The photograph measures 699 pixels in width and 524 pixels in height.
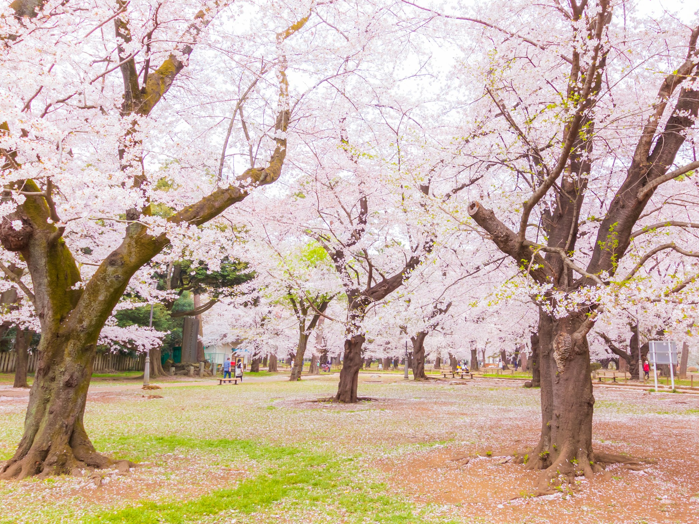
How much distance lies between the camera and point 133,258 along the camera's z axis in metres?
8.27

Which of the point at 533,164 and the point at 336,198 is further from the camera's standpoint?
the point at 336,198

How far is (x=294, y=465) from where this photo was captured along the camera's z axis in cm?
888

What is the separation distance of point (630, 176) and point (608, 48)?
5.95 feet

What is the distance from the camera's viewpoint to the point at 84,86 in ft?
25.7

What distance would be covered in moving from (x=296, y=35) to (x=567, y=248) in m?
6.32

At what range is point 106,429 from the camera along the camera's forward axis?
12.2m

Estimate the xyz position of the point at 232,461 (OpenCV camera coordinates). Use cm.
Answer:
(-174, 306, 914)

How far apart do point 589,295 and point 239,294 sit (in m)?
24.5

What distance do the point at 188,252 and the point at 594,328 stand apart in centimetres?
2018

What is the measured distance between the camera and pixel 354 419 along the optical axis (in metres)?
14.6

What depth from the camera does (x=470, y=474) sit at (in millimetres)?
8019

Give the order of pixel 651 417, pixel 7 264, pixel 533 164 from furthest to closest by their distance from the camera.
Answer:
pixel 651 417
pixel 7 264
pixel 533 164

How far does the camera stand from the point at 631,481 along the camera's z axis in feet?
23.9

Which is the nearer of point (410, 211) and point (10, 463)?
point (10, 463)

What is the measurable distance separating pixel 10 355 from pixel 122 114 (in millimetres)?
27224

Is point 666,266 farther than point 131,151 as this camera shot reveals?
Yes

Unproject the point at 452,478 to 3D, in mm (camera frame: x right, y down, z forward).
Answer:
(1487, 2974, 7838)

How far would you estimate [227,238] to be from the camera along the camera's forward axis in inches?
544

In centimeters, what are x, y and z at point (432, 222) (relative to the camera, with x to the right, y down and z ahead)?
(144, -70, 918)

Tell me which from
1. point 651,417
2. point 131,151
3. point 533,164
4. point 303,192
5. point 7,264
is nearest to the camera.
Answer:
point 131,151

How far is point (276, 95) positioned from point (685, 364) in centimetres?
4109

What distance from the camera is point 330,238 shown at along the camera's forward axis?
1849 cm
